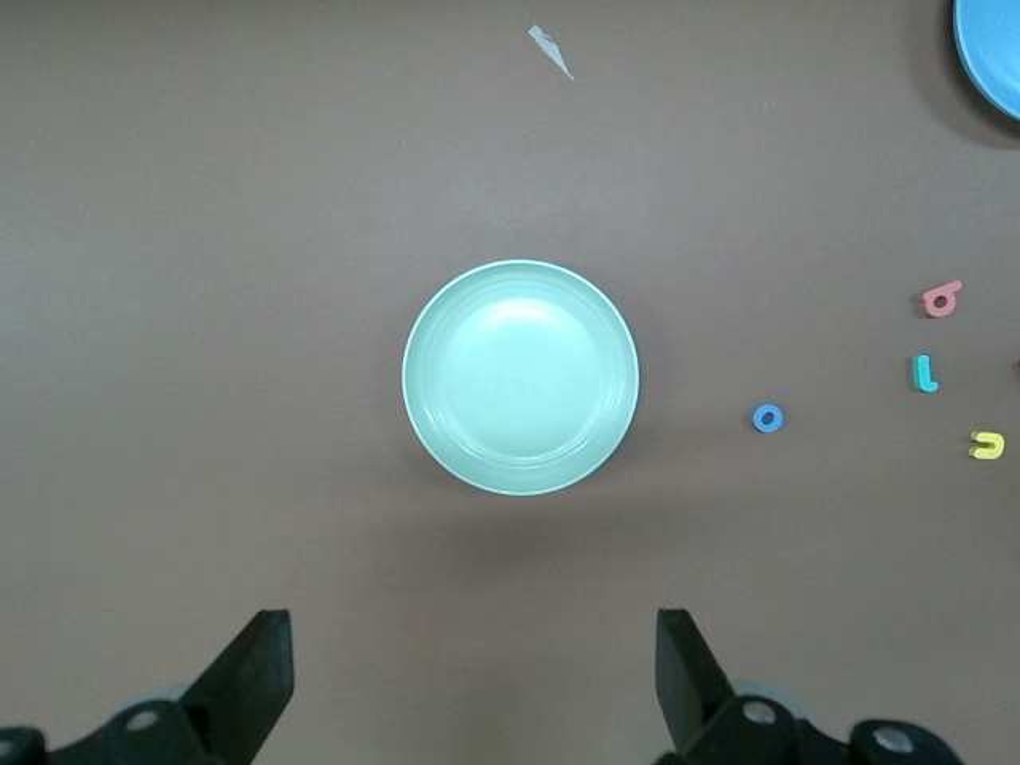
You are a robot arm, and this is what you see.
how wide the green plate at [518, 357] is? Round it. Probably around 20 centimeters.
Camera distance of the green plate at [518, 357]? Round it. Looks like 53 centimeters.
